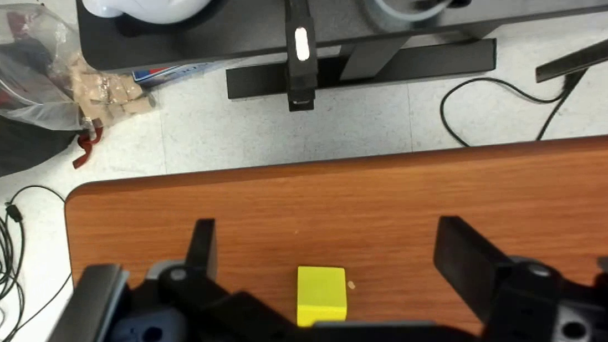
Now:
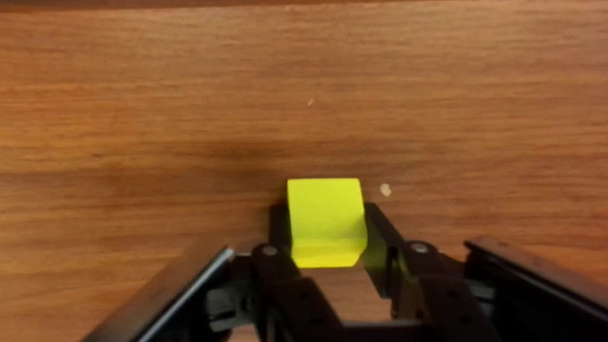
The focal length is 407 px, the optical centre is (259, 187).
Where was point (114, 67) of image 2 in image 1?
[182, 217]
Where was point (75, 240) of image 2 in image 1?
hidden
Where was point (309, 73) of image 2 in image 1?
[294, 215]
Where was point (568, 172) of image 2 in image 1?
hidden
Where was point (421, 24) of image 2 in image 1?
[359, 184]
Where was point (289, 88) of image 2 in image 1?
[283, 224]
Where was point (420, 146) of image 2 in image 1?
[371, 256]
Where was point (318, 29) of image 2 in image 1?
[297, 190]
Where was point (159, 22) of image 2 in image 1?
[207, 191]
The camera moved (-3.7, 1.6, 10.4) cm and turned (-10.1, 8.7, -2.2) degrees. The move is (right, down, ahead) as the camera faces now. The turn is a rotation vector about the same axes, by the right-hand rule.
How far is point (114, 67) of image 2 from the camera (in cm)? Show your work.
Match in image 1: (182, 217)
Lens distortion: small
With the camera's turn undone = (182, 217) rotated by (10.1, -8.7, 2.2) degrees = (115, 140)
Shift in y = 140 - 67 = 73 px
Pixels from centre = 140 - 187 = -47 px
Depth = (focal length * move down - pixels from centre * move ahead) / shift = (407 * 1.6 - (-47) * 10.4) / 73 = (651.2 - (-488.8)) / 73 = 1140 / 73 = 15.6 cm
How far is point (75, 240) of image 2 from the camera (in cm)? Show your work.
Match in image 1: hidden, so can't triangulate
Depth by eye ~ 17.4 cm
